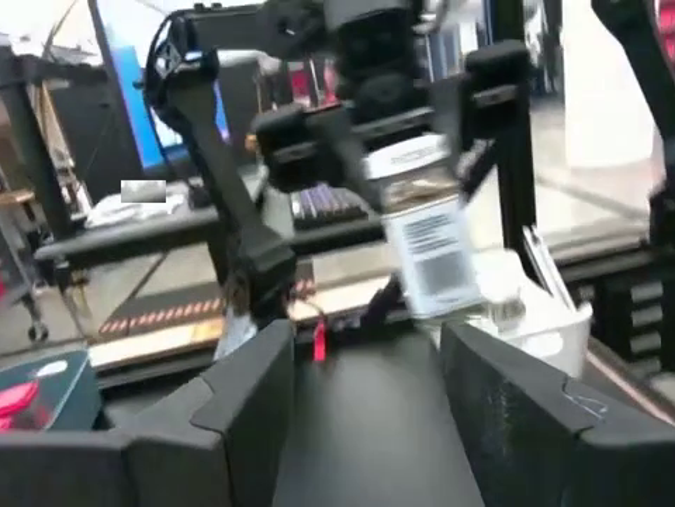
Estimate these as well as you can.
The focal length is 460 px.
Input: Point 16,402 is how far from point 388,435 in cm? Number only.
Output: 40.3
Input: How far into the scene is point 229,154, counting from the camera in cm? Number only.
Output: 59.1
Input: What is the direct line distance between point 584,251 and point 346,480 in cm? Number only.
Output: 51.3
